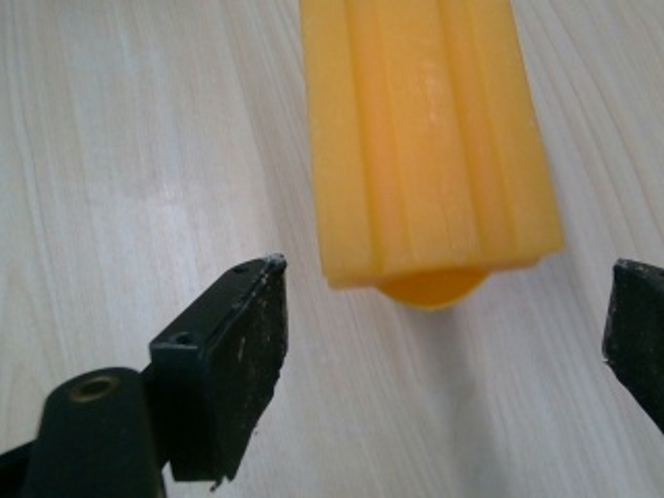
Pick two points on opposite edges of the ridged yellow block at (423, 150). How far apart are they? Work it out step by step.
True size ≈ 7.0 cm
Edge pixels: (315, 158), (540, 142)
Size in pixels = √((540 - 315)² + (158 - 142)²) = 226 px
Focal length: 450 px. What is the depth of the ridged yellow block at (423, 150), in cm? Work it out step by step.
Depth = focal length × true size / size in pixels = 450 × 7.0 / 226 = 13.9 cm
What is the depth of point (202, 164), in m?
0.222
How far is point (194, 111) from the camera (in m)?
0.229
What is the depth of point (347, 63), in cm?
14.7
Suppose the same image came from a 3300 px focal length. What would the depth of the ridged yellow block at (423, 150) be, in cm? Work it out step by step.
Depth = focal length × true size / size in pixels = 3300 × 7.0 / 226 = 102.2 cm
